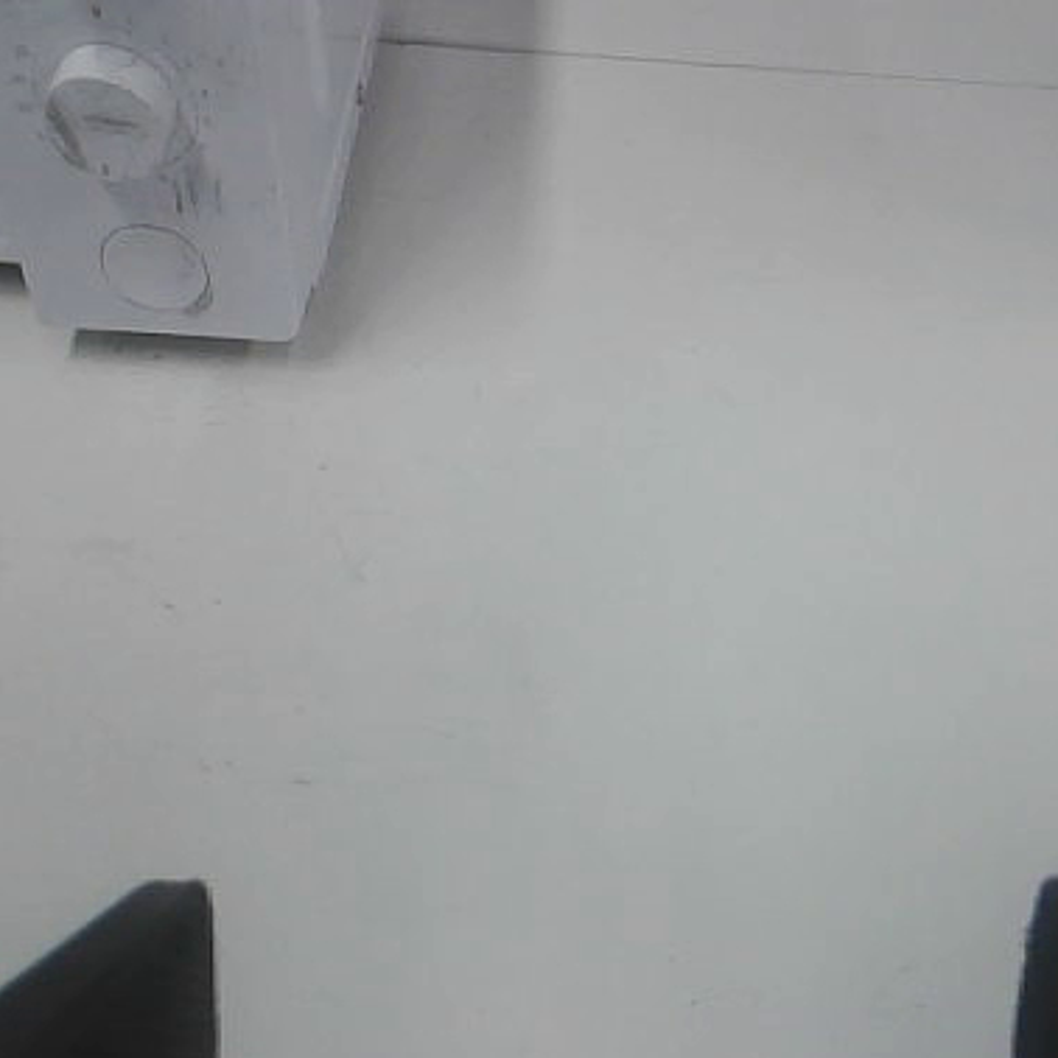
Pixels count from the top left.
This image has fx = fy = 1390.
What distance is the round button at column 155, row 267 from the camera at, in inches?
Around 19.0 inches.

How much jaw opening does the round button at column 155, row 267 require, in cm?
Around 3.4 centimeters.

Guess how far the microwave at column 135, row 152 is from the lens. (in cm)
Around 43.0 centimeters.

